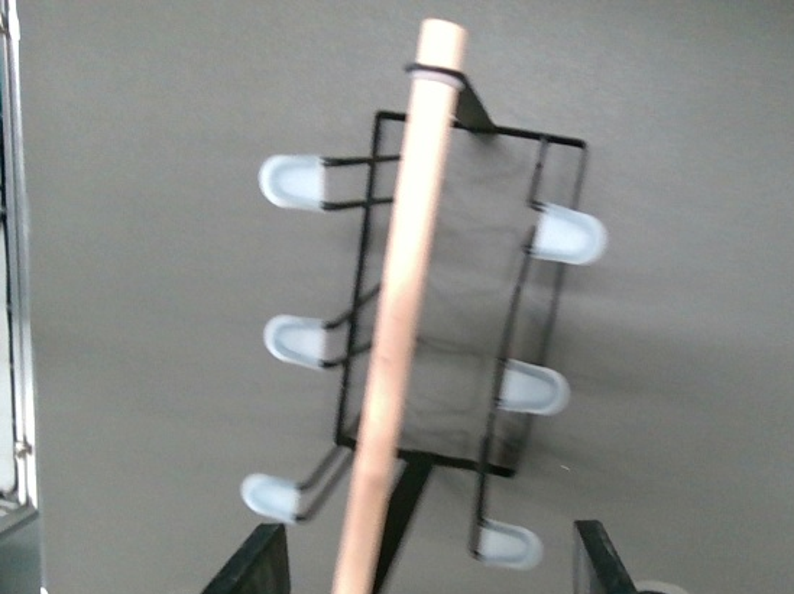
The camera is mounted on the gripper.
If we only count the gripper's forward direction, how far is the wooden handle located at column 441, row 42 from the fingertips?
About 0.9 in, forward only.
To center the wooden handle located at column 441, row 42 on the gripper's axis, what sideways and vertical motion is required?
Move the gripper 0.1 in to the right and 6.2 in up.
